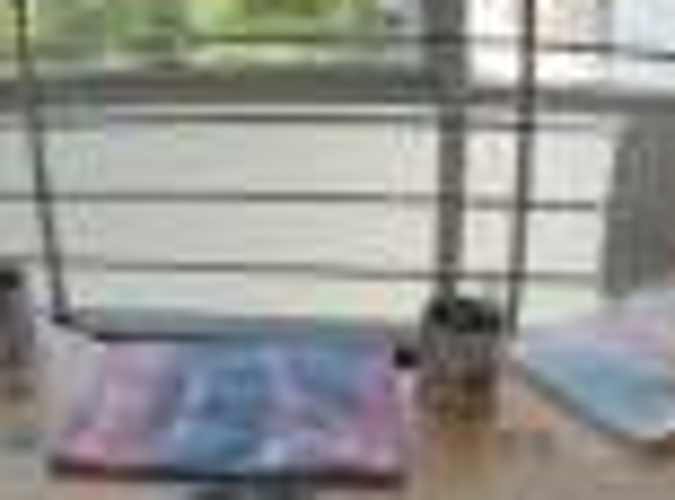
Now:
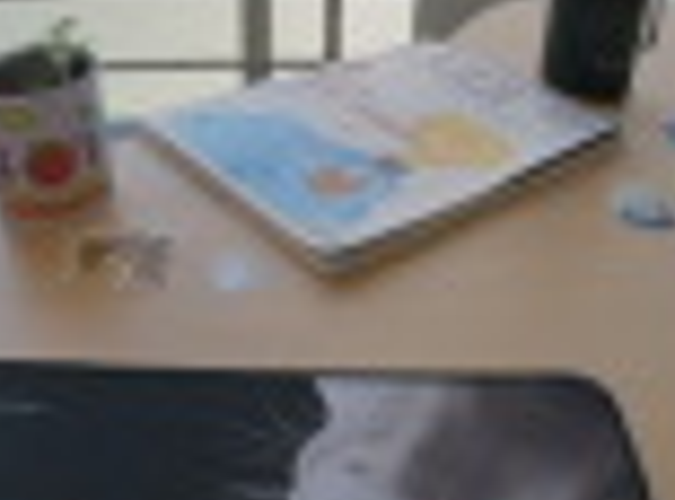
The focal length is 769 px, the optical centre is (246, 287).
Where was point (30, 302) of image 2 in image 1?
[470, 470]
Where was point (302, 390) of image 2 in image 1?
out of view
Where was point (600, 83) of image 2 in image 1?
out of view
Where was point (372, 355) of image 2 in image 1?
out of view
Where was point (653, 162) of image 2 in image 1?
out of view
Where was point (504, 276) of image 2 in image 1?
out of view
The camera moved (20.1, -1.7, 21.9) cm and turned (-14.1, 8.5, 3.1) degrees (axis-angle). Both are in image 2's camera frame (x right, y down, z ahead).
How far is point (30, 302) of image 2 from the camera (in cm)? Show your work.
Match in image 1: (470, 470)
Lens distortion: too large to triangulate
Depth by eye ≈ 37.9 cm
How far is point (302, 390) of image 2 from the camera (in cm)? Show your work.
Match in image 1: out of view, so can't triangulate
Depth by eye ≈ 32.5 cm
